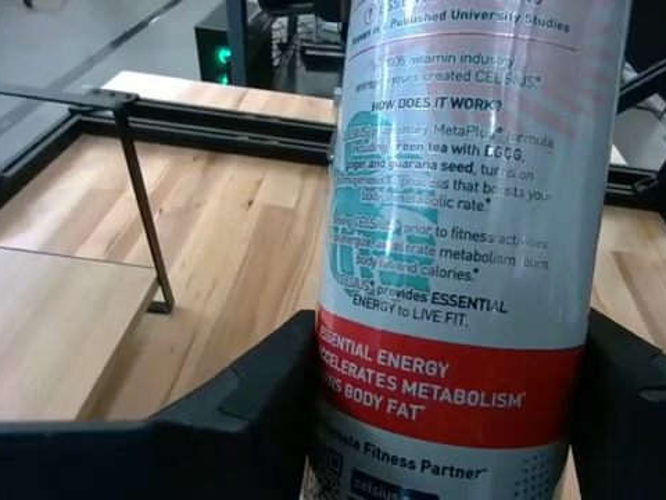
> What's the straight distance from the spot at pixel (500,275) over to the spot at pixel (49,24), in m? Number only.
3.923
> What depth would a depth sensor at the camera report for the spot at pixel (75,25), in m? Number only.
3.169
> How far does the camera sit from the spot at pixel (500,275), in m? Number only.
0.067
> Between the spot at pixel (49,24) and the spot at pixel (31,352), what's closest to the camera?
spot at pixel (31,352)
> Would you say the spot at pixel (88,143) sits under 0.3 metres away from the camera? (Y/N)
N
